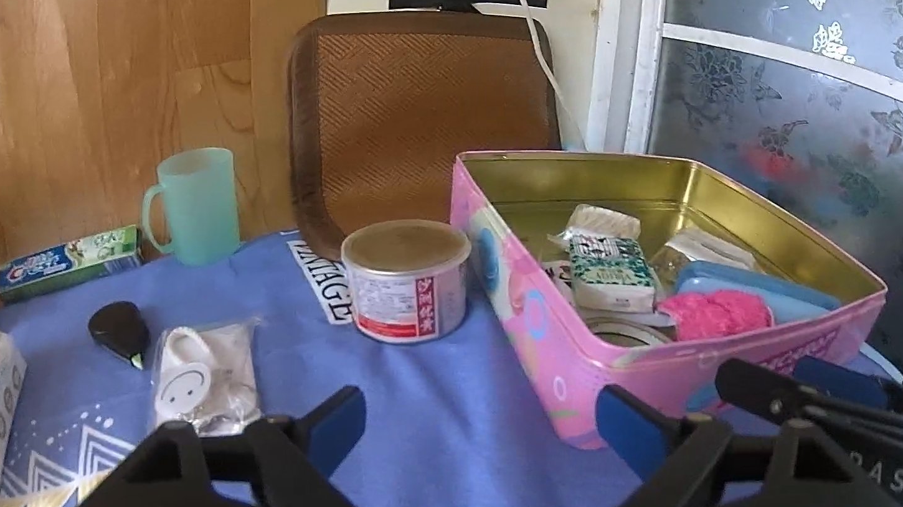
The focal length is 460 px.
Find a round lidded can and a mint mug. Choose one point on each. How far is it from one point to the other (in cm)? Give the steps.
Round lidded can: at (408, 287), depth ≈ 27.4 cm
Mint mug: at (193, 206), depth ≈ 36.0 cm
Offset in the image plane ≈ 23.4 cm
Depth offset = 36.0 − 27.4 = 8.6 cm
Total distance = √(offset in the image plane² + depth offset²) = √(23.4² + 8.6²) = 24.9 cm
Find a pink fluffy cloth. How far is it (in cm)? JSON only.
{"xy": [717, 315], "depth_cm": 26.1}
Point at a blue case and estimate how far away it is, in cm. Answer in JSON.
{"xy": [763, 290], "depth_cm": 28.0}
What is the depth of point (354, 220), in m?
0.479
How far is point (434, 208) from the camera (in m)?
0.543
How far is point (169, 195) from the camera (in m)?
0.343
